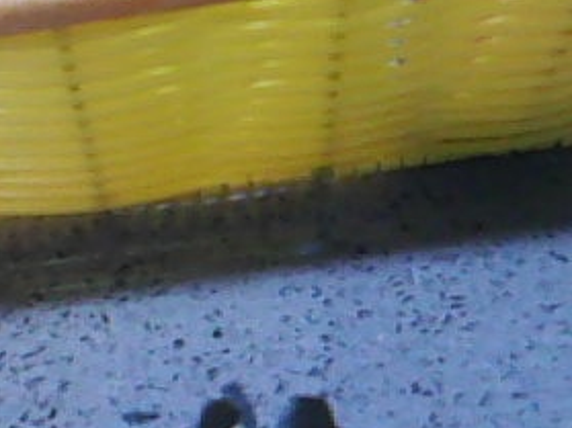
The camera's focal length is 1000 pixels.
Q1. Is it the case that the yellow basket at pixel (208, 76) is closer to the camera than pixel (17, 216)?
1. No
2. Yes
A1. 2.

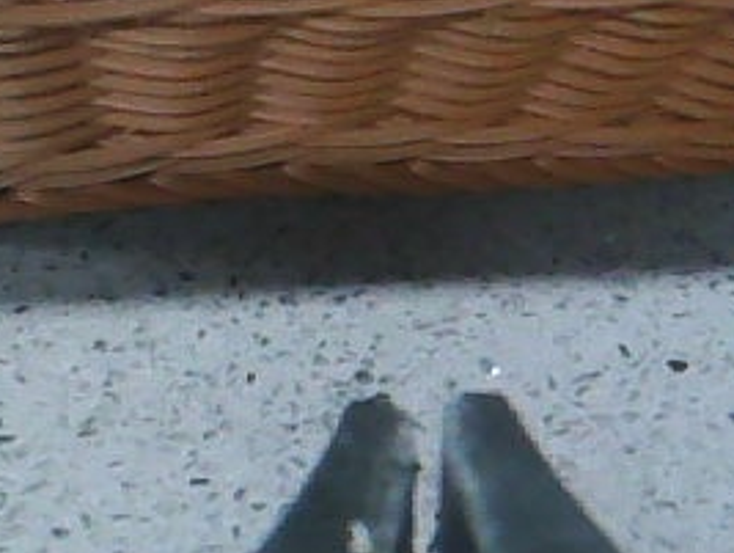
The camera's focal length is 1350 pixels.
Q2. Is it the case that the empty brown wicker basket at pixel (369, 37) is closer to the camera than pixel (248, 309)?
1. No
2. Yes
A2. 2.

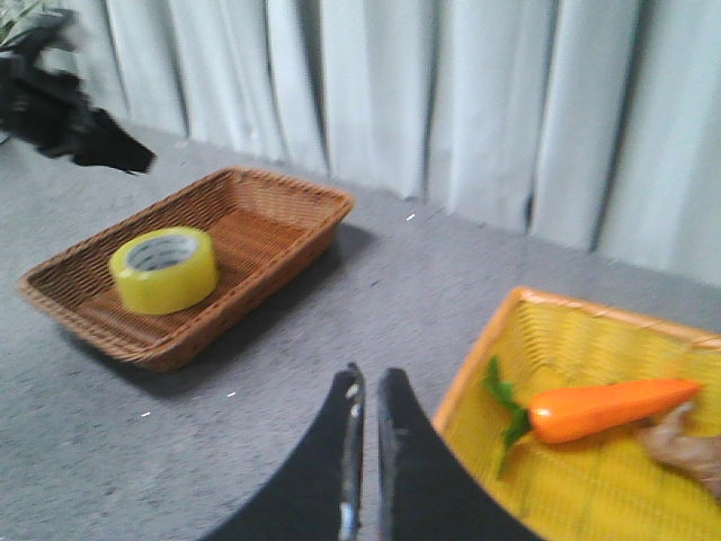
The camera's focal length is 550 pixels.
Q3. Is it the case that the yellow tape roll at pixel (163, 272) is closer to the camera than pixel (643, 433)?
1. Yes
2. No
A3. 2.

